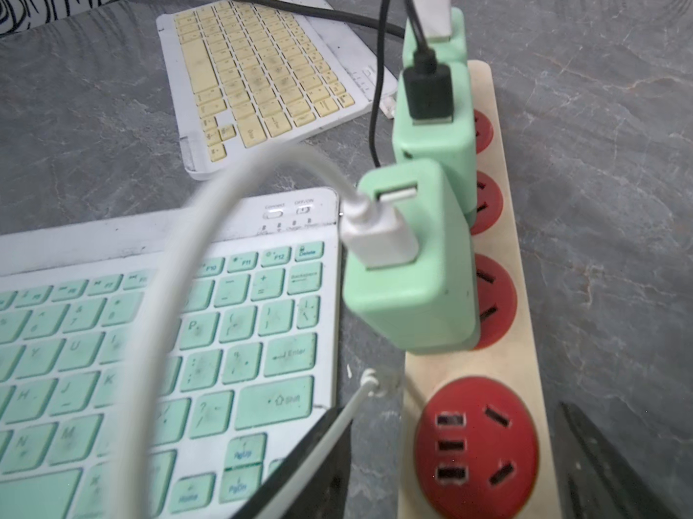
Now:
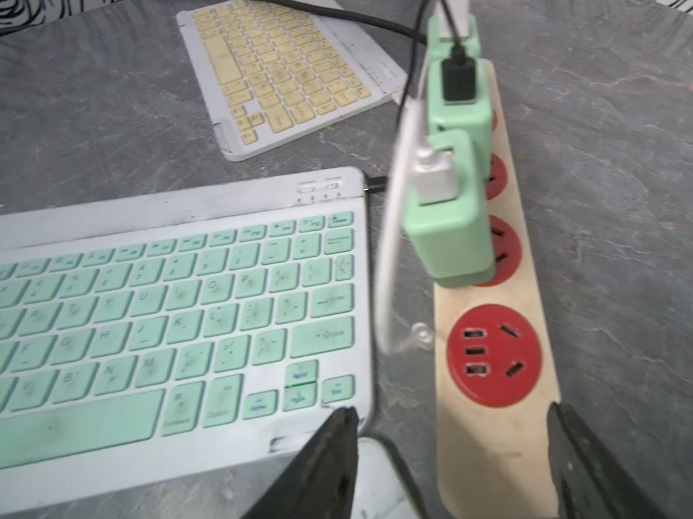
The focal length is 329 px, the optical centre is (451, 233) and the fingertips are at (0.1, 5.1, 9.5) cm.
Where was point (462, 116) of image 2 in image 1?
[434, 139]
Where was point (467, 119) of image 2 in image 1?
[440, 143]
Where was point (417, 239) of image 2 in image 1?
[365, 315]
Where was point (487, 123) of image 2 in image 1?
[469, 146]
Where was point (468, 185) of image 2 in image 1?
[432, 240]
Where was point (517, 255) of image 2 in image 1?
[511, 308]
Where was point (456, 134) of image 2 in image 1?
[422, 165]
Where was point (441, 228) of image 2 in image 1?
[394, 304]
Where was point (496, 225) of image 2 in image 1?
[484, 268]
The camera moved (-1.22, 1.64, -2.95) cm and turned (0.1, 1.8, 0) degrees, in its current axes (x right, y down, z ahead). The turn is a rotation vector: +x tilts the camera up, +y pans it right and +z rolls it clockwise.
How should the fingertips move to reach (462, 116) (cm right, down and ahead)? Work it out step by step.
In image 1: (434, 139)
Lens distortion: small
Without the rotation = (434, 139) rotated by (-0.1, -1.8, 0) degrees = (424, 139)
Shift in x = 424 − 462 = -38 px
Pixels from centre = 424 − 451 = -27 px
Depth = (focal length × move right − pixels from centre × move ahead) ÷ shift = (329 × (-1.22) − (-27) × (-2.95)) ÷ (-38) = (-401.38 − 79.65) ÷ (-38) = -481.03 ÷ (-38) = 12.7 cm
Right of the camera ≈ 0.4 cm
Down from the camera ≈ -4.2 cm
Offset = (right, down, depth) − fingertips = (0.4, -4.2, 12.7) − (0.1, 5.1, 9.5) = (0.3, -9.3, 3.2) cm
Between the fingers? no
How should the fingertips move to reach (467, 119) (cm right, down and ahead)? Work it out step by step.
In image 1: (440, 143)
Lens distortion: small
Without the rotation = (440, 143) rotated by (-0.1, -1.8, 0) degrees = (430, 143)
Shift in x = 430 − 467 = -37 px
Pixels from centre = 430 − 451 = -21 px
Depth = (focal length × move right − pixels from centre × move ahead) ÷ shift = (329 × (-1.22) − (-21) × (-2.95)) ÷ (-37) = (-401.38 − 61.95) ÷ (-37) = -463.33 ÷ (-37) = 12.5 cm
Right of the camera ≈ 0.6 cm
Down from the camera ≈ -4.1 cm
Offset = (right, down, depth) − fingertips = (0.6, -4.1, 12.5) − (0.1, 5.1, 9.5) = (0.5, -9.2, 3.0) cm
Between the fingers? no
